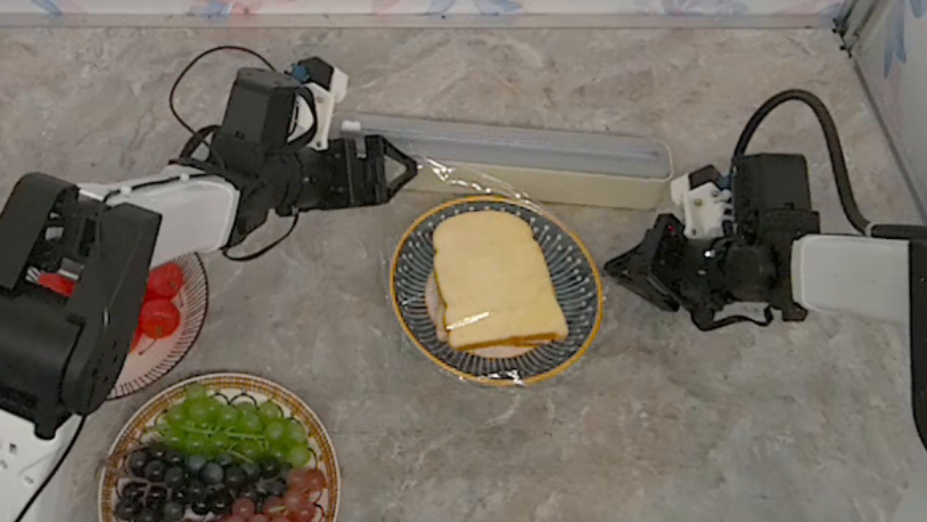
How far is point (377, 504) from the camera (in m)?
0.868
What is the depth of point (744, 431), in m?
0.907
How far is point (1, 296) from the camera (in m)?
0.588
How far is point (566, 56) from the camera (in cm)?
121.1
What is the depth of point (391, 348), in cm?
95.8
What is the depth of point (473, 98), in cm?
116.8
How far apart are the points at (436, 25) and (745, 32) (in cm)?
38.4
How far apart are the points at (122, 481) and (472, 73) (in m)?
0.612
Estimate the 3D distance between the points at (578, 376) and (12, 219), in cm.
57.9
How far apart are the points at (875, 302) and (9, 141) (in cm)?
86.6
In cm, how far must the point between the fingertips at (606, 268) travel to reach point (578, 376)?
12.4
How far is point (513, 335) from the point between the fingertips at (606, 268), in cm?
14.9
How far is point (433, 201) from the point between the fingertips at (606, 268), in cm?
18.8
